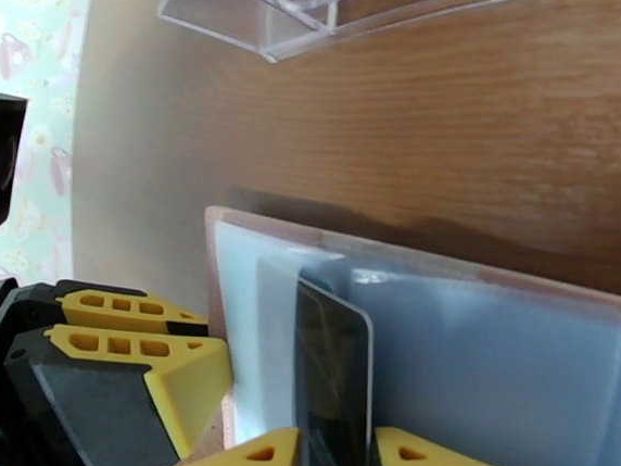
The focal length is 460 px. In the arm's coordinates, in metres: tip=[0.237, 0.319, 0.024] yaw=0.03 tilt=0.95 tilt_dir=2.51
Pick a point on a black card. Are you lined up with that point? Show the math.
Black card: at (332, 356)
Where the gripper would land if it went straight down: (363, 432)
Gap right in the picture ≈ -0.004 m
Gap up in the picture ≈ 0.017 m
Picture right, in the arm's axes = (cos(yaw), sin(yaw)) = (cos(0.03), sin(0.03)) = (1.000, 0.030)
Picture up, in the arm's axes = (-sin(yaw), cos(yaw)) = (-0.030, 1.000)
Move = gap right × picture right + gap up × picture up = -0.004 × (1.000, 0.030) + 0.017 × (-0.030, 1.000) = (-0.005, 0.017) m
Target = tip + move = (0.237, 0.319) + (-0.005, 0.017) = (0.232, 0.336) m
Length of the move = √((-0.005)² + 0.017²) = 0.018 m
Lined up (within 0.02 m)? 0.018 < 0.02, so yes
